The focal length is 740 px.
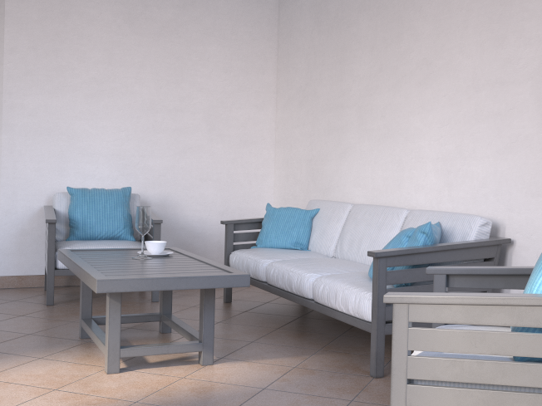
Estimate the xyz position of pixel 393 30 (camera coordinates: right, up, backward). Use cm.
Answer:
(81, 114, -483)

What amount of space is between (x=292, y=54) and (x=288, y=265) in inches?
97.1

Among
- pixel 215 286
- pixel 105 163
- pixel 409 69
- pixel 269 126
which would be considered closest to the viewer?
pixel 215 286

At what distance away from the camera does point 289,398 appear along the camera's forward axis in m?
3.14

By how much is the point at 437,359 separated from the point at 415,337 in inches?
3.5

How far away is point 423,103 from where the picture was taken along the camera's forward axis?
4514mm

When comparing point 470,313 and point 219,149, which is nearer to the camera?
point 470,313

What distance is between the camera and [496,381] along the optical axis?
82.6 inches

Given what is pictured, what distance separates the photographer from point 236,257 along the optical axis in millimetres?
5183

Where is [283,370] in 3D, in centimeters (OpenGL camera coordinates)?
(6, -81, -358)

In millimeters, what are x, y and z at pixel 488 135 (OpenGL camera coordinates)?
(1178, 365, -3957)

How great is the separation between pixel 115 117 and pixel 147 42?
2.24ft

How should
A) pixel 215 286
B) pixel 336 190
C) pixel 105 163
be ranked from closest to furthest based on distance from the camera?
pixel 215 286 < pixel 336 190 < pixel 105 163

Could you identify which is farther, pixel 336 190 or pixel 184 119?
pixel 184 119

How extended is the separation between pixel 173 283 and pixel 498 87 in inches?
78.5

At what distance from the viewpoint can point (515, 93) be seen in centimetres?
376

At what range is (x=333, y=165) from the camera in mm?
5585

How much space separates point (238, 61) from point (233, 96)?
32cm

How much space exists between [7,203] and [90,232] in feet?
2.55

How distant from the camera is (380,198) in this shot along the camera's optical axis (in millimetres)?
4972

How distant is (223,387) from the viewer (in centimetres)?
329

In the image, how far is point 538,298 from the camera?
6.70 feet
